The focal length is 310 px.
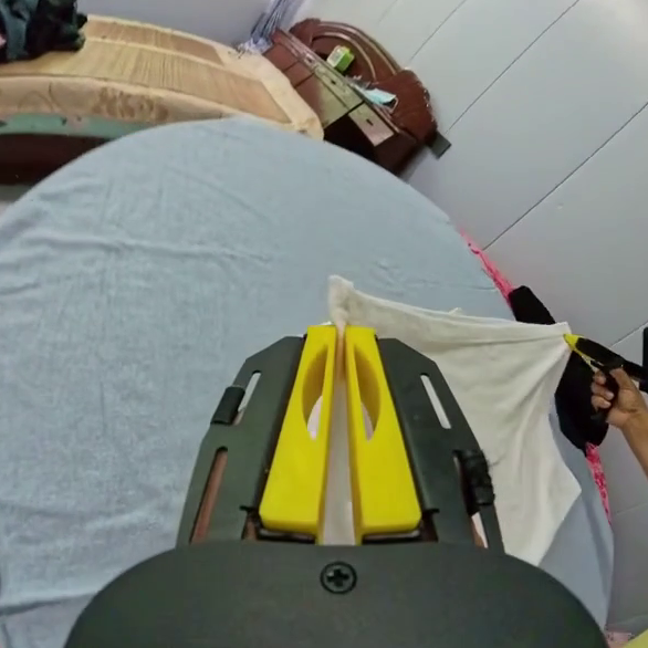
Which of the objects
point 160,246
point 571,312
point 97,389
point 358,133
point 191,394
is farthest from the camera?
point 358,133

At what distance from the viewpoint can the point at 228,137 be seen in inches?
19.96

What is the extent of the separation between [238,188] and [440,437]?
0.459m

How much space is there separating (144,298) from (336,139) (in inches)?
62.87

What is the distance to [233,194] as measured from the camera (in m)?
0.421

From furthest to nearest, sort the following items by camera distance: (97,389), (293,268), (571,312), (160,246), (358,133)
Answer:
(358,133) → (571,312) → (293,268) → (160,246) → (97,389)

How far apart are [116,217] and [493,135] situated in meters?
1.462

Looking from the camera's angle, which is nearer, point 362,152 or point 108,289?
point 108,289

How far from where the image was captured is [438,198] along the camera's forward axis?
1.372 m

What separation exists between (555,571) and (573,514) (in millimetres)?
196

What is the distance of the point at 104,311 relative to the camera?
0.766 ft

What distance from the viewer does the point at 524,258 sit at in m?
1.075

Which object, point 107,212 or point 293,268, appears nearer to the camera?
point 107,212

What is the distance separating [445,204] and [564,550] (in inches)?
55.17

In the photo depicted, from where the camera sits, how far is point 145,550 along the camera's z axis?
15.5 centimetres

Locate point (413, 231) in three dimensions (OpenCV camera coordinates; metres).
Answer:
(0.215, -0.227, 0.720)

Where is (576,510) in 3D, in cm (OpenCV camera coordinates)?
(58.4, 43.0, 48.6)

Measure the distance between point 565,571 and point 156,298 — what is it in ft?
2.582

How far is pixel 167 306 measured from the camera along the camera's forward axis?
0.273 m

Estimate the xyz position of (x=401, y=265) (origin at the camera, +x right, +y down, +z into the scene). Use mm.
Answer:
(148, -112, 576)

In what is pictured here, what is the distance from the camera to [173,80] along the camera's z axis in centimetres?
119.1

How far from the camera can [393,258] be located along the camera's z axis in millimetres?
573

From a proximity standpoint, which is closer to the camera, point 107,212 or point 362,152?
point 107,212
